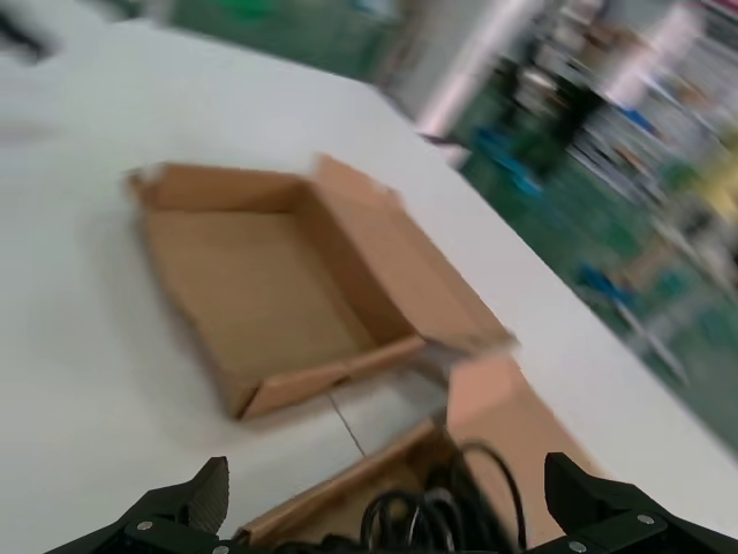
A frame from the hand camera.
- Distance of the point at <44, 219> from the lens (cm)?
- 37.8 cm.
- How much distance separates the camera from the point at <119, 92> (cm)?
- The depth is 55.4 cm.
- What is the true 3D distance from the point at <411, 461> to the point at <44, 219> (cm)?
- They're about 36.9 cm apart.
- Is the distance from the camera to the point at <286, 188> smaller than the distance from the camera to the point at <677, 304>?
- Yes
